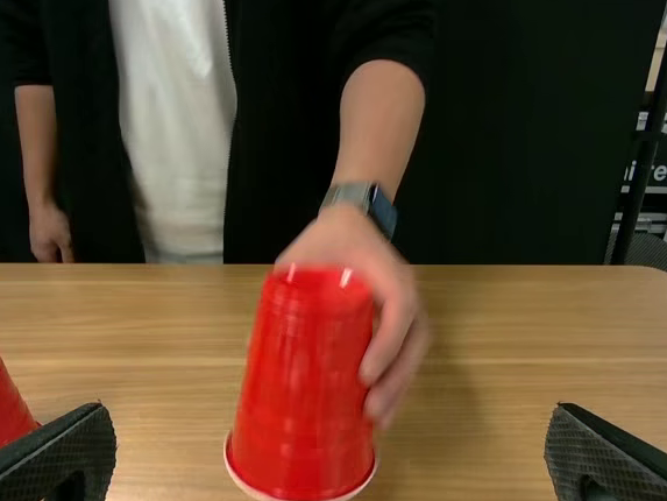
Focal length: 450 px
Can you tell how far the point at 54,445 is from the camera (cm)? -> 7 centimetres from the camera.
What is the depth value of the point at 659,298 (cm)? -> Somewhere near 55 centimetres.
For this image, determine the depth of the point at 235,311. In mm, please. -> Looks like 518 millimetres.
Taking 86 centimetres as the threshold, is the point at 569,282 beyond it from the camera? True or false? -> false
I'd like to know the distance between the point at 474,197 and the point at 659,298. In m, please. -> They're about 0.35 metres apart.
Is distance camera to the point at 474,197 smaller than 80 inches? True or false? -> true
